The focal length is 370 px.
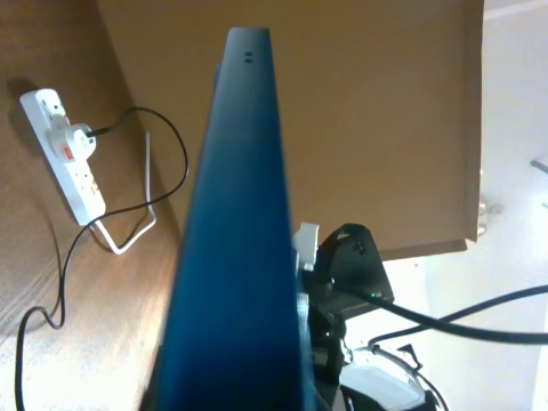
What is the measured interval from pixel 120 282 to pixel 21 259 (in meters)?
0.236

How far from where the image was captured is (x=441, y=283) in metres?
3.234

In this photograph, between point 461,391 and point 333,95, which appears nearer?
point 333,95

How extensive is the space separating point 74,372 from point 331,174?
687 mm

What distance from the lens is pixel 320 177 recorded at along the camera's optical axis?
945mm

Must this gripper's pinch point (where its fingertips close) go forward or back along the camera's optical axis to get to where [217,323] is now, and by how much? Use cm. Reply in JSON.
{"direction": "back", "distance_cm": 3.9}

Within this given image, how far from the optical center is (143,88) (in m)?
0.873

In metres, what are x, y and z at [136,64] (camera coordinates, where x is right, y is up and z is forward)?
(-0.323, 0.331, 0.850)

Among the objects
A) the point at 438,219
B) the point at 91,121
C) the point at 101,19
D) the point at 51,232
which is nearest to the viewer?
the point at 51,232

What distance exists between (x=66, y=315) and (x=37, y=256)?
0.310 feet

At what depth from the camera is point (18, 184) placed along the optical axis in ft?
1.459

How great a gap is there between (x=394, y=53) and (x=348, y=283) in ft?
2.246

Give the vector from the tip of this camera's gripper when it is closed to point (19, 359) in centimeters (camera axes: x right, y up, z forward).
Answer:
(-27.6, -13.7, 29.7)

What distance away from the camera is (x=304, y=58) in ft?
2.703

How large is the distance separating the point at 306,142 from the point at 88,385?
664mm

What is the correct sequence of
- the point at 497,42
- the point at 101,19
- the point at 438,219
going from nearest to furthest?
1. the point at 101,19
2. the point at 438,219
3. the point at 497,42

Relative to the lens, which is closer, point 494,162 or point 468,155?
point 468,155

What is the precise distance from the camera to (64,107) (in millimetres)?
579

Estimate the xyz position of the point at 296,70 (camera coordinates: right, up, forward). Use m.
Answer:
(0.048, 0.302, 0.834)

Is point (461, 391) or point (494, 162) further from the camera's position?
point (461, 391)

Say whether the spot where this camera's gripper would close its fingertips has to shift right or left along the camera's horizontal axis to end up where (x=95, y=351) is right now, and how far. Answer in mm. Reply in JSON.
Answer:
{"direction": "left", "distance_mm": 259}

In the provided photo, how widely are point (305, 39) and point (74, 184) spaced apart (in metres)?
0.562

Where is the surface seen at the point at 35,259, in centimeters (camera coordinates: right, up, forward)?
(-30.1, -6.9, 44.9)

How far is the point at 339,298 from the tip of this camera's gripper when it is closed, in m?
0.208

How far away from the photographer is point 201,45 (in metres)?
0.822

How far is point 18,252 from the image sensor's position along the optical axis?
42.3 cm

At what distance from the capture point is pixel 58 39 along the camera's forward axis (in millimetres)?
601
